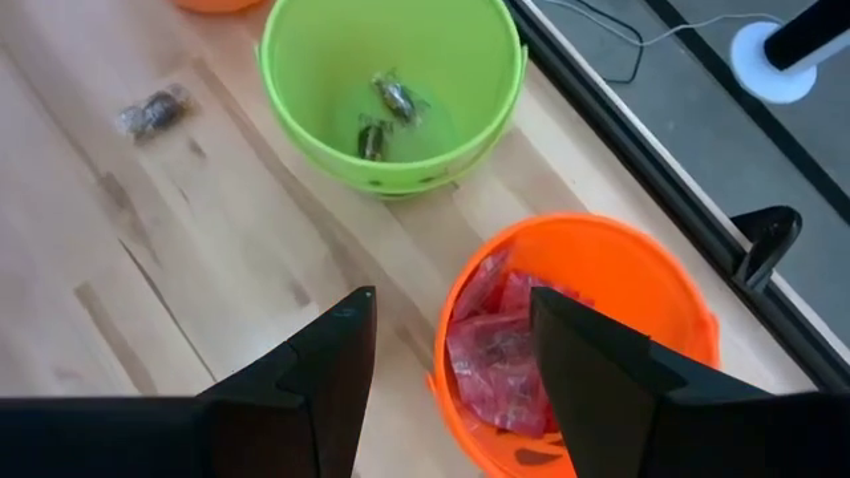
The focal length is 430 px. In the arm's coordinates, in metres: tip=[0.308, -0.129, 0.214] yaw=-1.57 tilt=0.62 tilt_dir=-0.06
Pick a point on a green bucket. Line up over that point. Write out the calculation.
Green bucket: pixel (444, 41)
Going straight down, the gripper lands at: (434, 332)
Offset right in the image ≈ 0.010 m
Offset up in the image ≈ 0.205 m
Image right, in the arm's axes = (cos(yaw), sin(yaw)) = (cos(-1.57), sin(-1.57)) = (0.001, -1.000)
Image up, in the arm's axes = (-sin(yaw), cos(yaw)) = (1.000, 0.001)
Move = offset right · image right + offset up · image up = 0.010 · (0.001, -1.000) + 0.205 · (1.000, 0.001) = (0.205, -0.010) m
Goal = tip + move = (0.308, -0.129) + (0.205, -0.010) = (0.513, -0.139) m
Length of the move = √(0.205² + (-0.010)²) = 0.205 m
Lined up to begin with (within 0.02 m)? 0.205 ≥ 0.02, so no
